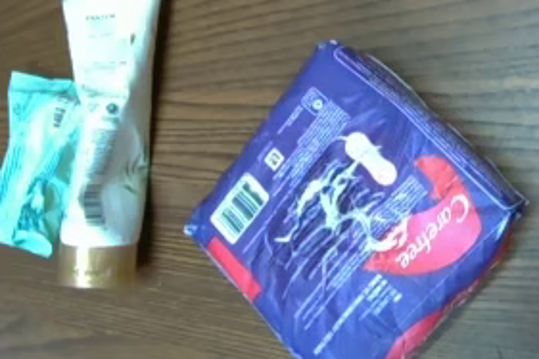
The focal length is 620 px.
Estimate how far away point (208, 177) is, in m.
0.393
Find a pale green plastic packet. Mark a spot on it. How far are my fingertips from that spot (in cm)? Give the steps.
Where the fingertips would meet: at (261, 356), depth ~ 9.5 cm
Pale green plastic packet: at (20, 219), depth ~ 40.4 cm
Forward = object depth - fingertip depth = 40.4 - 9.5 = 30.9 cm
Right of the fingertips ~ -15.8 cm
Down from the fingertips ~ 2.5 cm
Total distance = sqrt(forward**2 + right**2 + down**2) = sqrt(30.9**2 + (-15.8)**2 + 2.5**2) = 34.8 cm
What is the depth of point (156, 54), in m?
0.418
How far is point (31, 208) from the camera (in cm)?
40.3
